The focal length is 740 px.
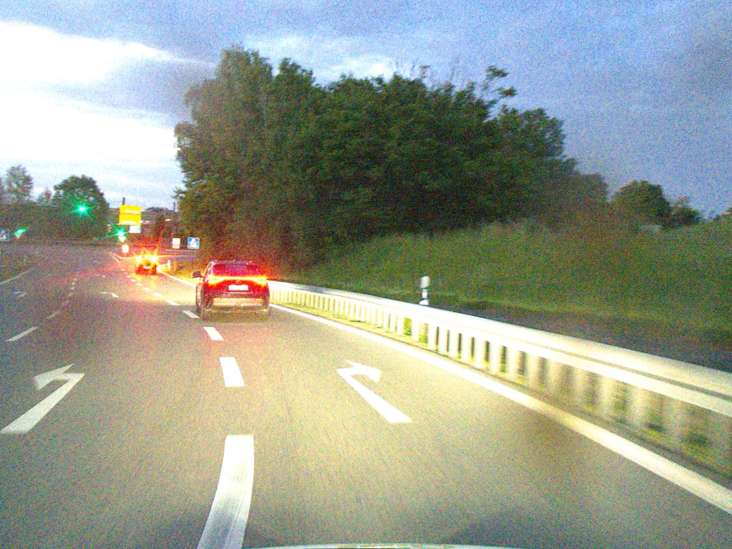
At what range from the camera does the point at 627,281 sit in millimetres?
12073

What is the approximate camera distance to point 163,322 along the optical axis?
1981 centimetres

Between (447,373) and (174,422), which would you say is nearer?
(174,422)

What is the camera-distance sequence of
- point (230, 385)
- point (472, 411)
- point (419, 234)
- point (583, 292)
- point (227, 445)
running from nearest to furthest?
point (227, 445)
point (472, 411)
point (230, 385)
point (583, 292)
point (419, 234)

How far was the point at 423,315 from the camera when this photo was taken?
14626 mm

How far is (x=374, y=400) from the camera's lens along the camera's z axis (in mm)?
8645

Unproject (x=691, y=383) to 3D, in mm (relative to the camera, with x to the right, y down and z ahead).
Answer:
(2662, 847, 6085)

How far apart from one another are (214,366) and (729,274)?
765cm

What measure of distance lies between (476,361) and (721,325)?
4.45m

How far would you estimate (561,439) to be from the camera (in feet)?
21.9

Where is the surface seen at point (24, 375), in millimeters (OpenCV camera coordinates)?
(-4843, 1366, 10412)

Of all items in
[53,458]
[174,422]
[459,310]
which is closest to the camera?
[53,458]

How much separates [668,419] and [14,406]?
705cm

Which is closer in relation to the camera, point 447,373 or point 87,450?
point 87,450

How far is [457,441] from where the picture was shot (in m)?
6.66

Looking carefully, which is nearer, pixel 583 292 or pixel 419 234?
pixel 583 292

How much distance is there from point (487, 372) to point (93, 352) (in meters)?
6.99

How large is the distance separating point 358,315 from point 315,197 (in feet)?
47.8

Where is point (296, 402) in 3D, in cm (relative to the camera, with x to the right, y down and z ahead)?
(-80, 140, 848)

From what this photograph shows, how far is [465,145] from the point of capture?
109 feet

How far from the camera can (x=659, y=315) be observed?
9688 mm

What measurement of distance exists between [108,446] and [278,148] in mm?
33097

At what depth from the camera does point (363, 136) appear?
33.6 m
